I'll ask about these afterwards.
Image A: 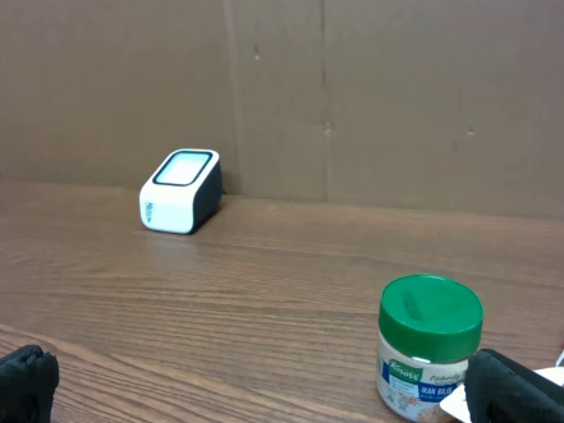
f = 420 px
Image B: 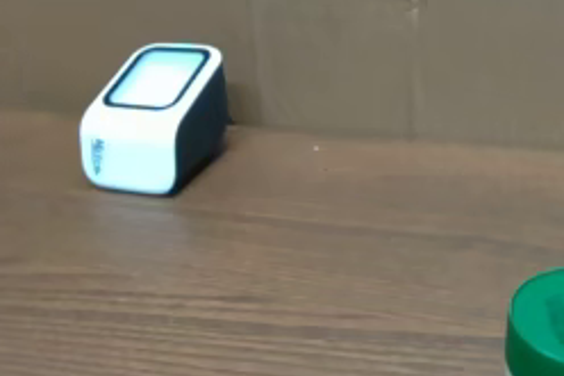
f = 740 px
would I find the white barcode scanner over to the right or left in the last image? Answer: left
